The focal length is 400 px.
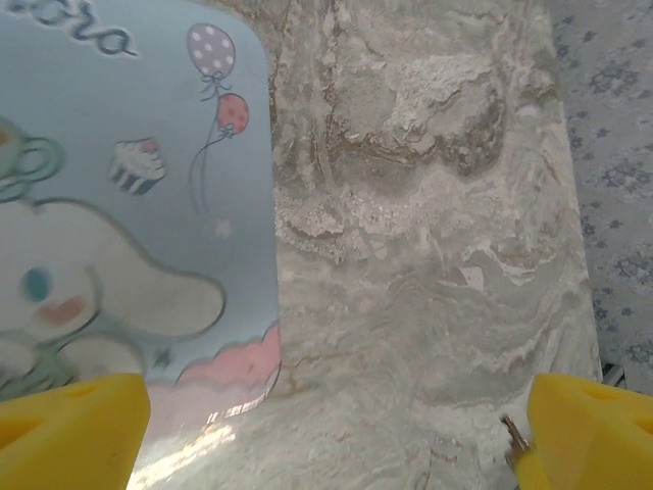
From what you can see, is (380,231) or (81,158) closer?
(81,158)

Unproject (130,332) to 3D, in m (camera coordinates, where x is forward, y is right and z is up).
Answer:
(0.106, -0.052, -0.023)

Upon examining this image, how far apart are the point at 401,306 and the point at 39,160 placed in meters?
0.23

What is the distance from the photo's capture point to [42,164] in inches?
3.89

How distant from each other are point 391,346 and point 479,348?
9.9 centimetres

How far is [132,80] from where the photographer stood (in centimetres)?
11.0

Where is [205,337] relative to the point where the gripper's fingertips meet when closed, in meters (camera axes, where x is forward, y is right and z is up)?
(0.025, -0.037, 0.007)

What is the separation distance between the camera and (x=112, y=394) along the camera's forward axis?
0.266 ft

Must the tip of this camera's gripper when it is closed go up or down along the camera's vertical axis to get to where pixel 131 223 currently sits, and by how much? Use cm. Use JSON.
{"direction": "up", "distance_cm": 4.1}

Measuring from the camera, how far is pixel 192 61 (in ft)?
0.39

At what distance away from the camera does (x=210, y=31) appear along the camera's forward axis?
0.12 metres

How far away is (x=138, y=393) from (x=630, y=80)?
1.786 feet

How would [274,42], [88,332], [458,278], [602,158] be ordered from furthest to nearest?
[602,158]
[458,278]
[274,42]
[88,332]

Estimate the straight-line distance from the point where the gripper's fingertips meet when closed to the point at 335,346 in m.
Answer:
0.16

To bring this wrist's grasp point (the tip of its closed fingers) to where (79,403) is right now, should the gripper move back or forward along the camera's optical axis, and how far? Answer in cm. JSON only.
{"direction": "back", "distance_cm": 1.8}

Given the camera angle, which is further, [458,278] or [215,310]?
[458,278]

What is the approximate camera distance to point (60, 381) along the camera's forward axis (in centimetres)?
9.7

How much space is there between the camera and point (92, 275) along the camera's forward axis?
10.2cm

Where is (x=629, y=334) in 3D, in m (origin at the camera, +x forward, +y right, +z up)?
(0.492, 0.379, -0.111)

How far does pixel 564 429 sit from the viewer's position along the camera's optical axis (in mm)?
80

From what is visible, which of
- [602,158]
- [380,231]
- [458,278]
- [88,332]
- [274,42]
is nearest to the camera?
[88,332]

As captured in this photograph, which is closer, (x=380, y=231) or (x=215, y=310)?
(x=215, y=310)

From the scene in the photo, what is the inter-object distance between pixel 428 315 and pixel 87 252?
0.791 ft

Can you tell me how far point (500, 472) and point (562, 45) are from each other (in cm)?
46.3

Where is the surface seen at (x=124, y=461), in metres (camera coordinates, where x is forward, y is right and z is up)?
(0.086, -0.043, -0.047)

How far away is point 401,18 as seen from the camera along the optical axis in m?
0.29

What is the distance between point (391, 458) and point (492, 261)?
0.18 metres
